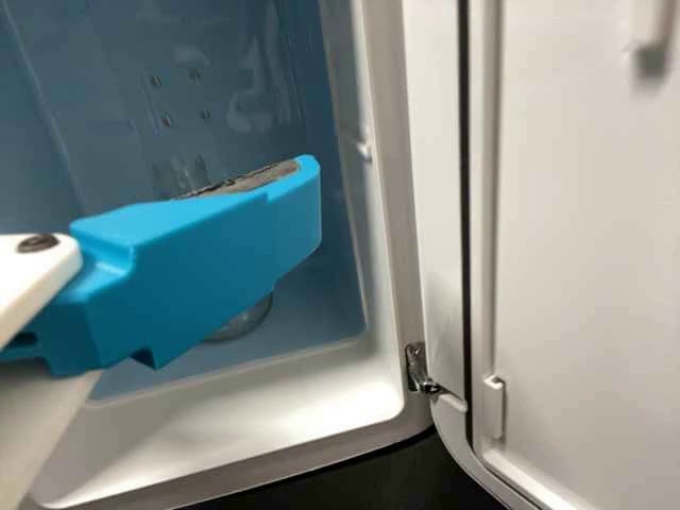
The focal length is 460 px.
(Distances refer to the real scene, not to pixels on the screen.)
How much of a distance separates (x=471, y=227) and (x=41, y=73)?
1.106 feet

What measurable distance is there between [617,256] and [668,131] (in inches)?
1.63

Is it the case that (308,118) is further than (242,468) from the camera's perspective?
Yes

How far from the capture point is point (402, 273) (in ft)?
0.772

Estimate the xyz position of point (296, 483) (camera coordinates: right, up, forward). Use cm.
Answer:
(-2.3, -13.8, 28.1)

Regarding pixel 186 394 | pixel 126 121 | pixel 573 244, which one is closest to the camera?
pixel 573 244

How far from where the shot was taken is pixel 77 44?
1.132 feet

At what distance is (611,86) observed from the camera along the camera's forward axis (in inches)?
5.24

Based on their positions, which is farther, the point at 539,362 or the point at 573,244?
the point at 539,362

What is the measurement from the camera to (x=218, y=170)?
0.404m

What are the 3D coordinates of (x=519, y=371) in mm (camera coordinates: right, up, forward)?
(80, -51, 204)

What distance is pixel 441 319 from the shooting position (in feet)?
0.749

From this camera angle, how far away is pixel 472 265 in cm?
19.8

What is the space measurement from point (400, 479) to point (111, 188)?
0.315 metres

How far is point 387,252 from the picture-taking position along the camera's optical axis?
0.232m

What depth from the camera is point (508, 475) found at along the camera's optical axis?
0.229 meters

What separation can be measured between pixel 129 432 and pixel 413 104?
0.264 m

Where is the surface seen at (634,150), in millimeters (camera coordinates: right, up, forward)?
(86, 30, 134)

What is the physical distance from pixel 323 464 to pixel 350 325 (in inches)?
4.11

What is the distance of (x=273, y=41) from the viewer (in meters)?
0.373

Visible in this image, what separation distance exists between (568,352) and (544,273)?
0.106 ft

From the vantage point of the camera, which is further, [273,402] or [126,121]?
[126,121]

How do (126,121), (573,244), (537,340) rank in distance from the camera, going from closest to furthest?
(573,244)
(537,340)
(126,121)
